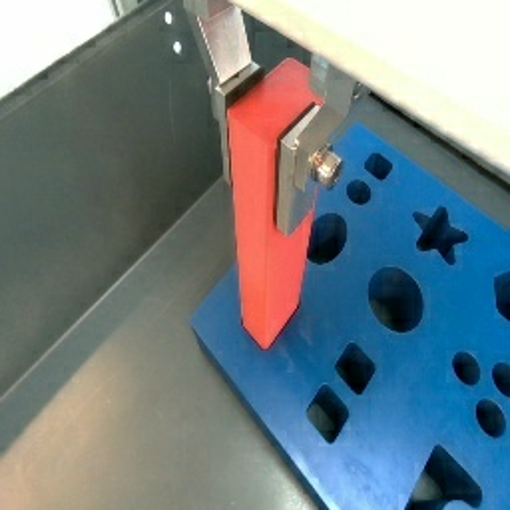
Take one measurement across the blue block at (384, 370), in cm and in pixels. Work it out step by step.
Physical span ~ 23.3 cm
Edges: (297, 474), (502, 230)
Span in pixels = sqrt((502 - 297)**2 + (474 - 230)**2) = 319 px
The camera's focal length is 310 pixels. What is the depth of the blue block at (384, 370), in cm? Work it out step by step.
Distance = focal length * physical span / span in pixels = 310 * 23.3 / 319 = 22.6 cm
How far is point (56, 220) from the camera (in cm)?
25.4
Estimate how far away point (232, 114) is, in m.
0.121
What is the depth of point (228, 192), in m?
0.360
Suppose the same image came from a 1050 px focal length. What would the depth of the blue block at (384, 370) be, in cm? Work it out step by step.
Distance = focal length * physical span / span in pixels = 1050 * 23.3 / 319 = 76.7 cm
